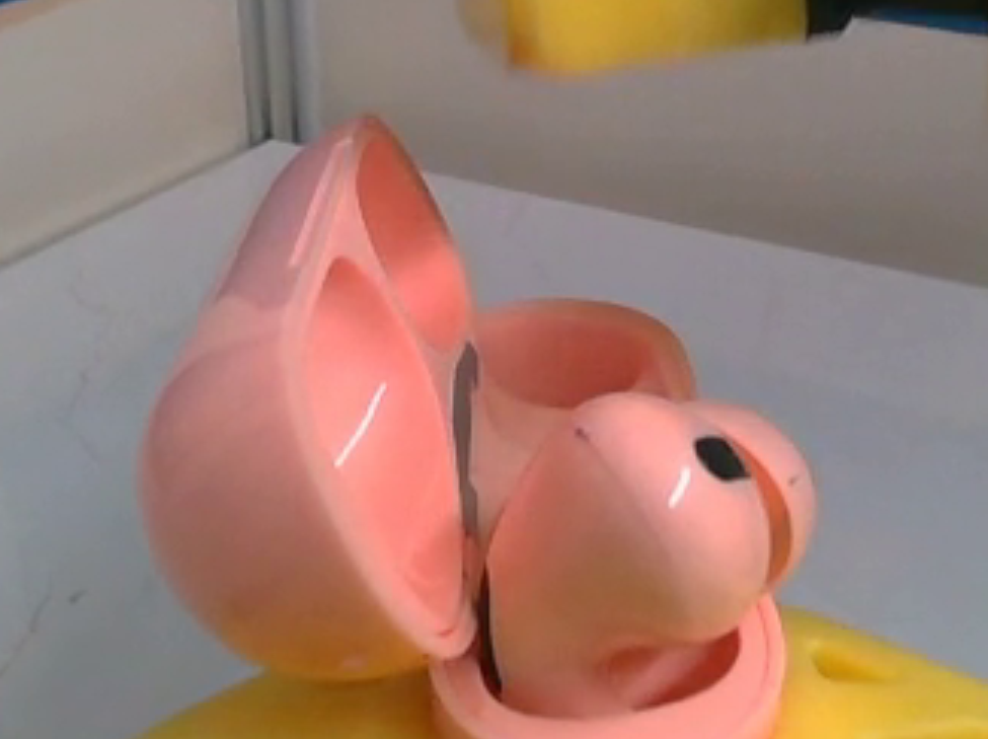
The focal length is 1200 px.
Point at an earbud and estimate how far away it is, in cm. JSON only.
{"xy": [658, 512], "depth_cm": 7.1}
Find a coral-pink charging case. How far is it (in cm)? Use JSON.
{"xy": [348, 424], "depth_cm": 7.6}
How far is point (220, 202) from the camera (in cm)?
73.4
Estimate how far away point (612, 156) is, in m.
0.799
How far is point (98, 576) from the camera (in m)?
0.426
